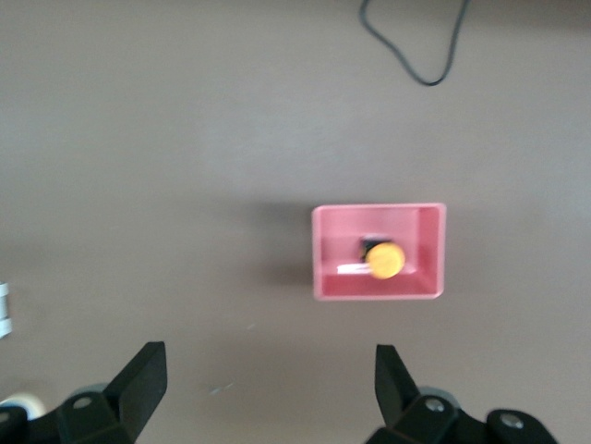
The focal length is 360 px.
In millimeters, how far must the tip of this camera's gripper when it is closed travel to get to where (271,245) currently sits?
317

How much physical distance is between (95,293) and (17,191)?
0.17 m

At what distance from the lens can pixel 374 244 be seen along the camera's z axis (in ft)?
1.55

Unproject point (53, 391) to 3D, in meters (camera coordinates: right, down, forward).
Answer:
(-0.356, 0.244, 0.515)

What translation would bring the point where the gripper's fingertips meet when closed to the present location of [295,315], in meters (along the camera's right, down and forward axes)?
(0.007, 0.067, 0.326)

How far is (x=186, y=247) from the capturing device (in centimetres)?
48.2

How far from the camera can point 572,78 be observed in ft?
1.44

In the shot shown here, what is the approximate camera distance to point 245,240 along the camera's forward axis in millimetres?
479

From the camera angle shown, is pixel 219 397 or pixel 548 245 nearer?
pixel 548 245

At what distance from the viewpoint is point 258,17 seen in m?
0.44

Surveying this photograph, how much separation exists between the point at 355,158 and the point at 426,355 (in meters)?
0.29

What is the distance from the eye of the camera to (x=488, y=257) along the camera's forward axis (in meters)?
0.47

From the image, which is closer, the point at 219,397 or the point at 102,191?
the point at 102,191

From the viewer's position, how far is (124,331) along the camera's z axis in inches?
19.68

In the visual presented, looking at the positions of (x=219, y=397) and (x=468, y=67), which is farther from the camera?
(x=219, y=397)

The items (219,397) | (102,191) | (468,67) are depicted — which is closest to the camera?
(468,67)

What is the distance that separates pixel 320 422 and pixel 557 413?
33.1cm

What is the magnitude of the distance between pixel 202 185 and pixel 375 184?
22.6cm

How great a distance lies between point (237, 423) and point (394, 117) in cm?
47.5

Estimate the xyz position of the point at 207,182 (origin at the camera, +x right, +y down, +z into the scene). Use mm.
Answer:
(-119, -54, 470)

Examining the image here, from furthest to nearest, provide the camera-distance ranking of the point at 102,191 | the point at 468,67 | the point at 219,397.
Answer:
the point at 219,397 > the point at 102,191 > the point at 468,67

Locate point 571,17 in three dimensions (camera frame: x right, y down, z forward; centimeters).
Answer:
(33.1, -25.0, 43.1)

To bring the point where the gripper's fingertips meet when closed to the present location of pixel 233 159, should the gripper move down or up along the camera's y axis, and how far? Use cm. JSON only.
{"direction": "up", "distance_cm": 14.3}

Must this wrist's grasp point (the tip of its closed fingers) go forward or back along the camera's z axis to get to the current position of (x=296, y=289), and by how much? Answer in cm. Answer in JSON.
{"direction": "forward", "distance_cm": 32.2}

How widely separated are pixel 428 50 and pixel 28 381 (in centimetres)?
71.4

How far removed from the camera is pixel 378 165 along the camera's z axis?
1.512 ft

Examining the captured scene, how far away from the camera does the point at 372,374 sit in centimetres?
49.8
